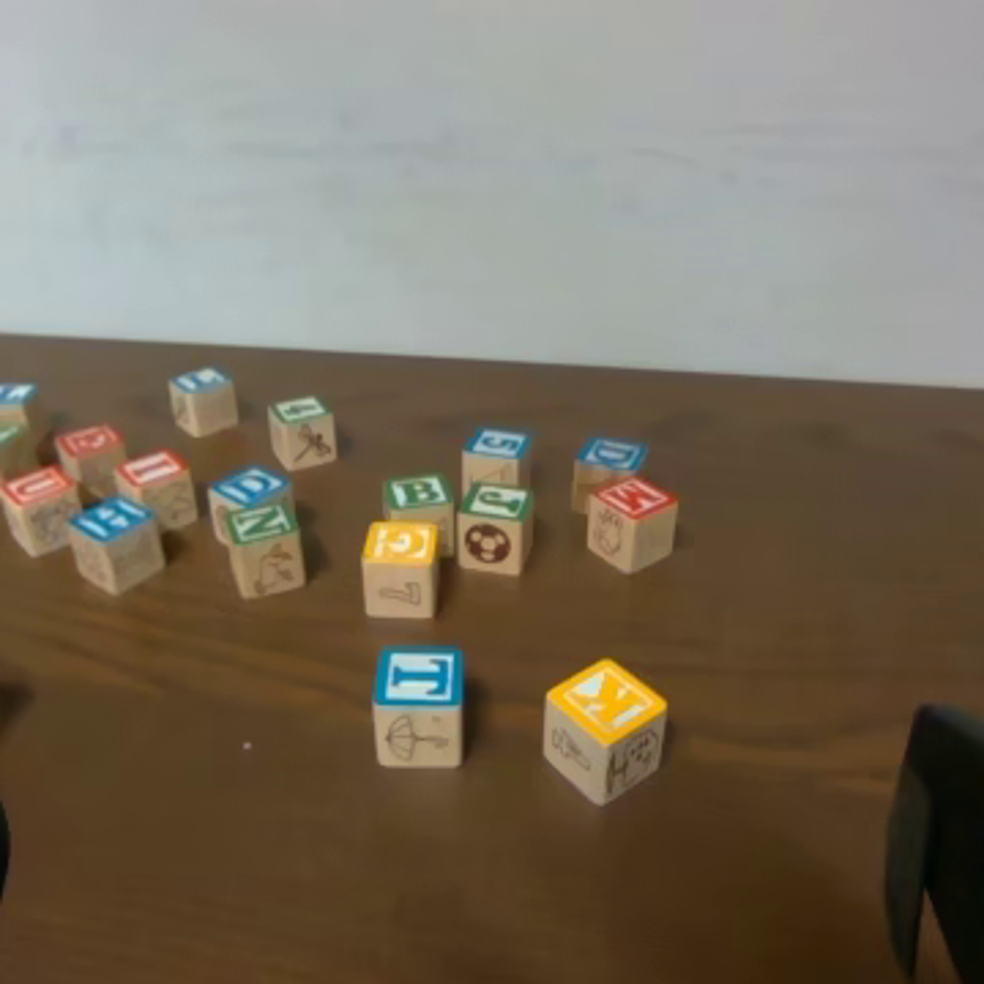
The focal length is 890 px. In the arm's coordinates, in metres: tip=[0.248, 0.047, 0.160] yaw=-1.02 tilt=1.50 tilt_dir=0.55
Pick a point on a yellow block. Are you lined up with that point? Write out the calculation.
Yellow block: pixel (605, 698)
Where the gripper would land if it went straight down: below the picture
Offset right in the picture ≈ 0.059 m
Offset up in the picture ≈ 0.162 m
Picture right, in the arm's axes = (cos(yaw), sin(yaw)) = (cos(-1.02), sin(-1.02)) = (0.523, -0.852)
Picture up, in the arm's axes = (-sin(yaw), cos(yaw)) = (0.852, 0.523)
Move = offset right × picture right + offset up × picture up = 0.059 × (0.523, -0.852) + 0.162 × (0.852, 0.523) = (0.169, 0.034) m
New position = tip + move = (0.248, 0.047) + (0.169, 0.034) = (0.417, 0.081) m
Length of the move = √(0.169² + 0.034²) = 0.172 m
Lined up (within 0.02 m)? 0.172 ≥ 0.02, so no
